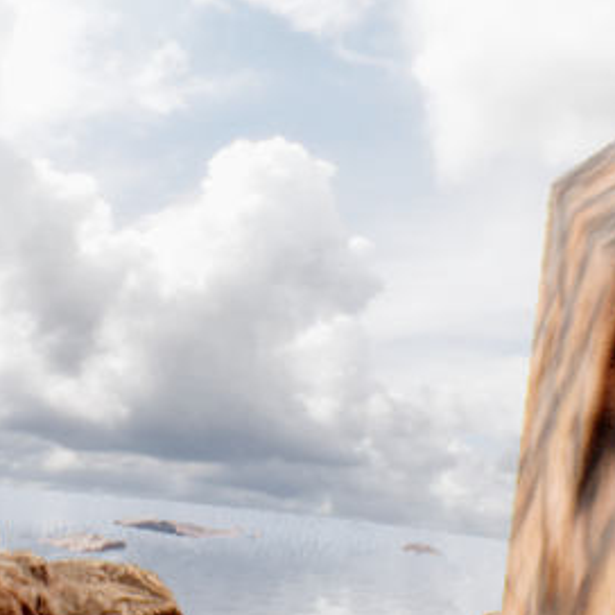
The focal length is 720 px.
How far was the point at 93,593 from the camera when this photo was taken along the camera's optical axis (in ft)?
84.8

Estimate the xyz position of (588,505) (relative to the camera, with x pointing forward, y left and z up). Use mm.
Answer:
(4238, -1392, -989)

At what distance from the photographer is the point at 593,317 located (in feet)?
16.7

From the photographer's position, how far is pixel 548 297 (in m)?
7.23

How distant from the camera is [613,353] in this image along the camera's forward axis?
438cm

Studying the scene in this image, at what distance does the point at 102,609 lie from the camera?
2463 cm

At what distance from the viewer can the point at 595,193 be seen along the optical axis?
688 cm

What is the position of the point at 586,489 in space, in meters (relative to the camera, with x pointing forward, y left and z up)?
(4.35, -1.42, -0.93)

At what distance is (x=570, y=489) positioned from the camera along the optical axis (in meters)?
4.72

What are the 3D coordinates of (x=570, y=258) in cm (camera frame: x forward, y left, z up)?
(644, -207, 45)

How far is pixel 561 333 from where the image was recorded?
611cm

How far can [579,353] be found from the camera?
527cm
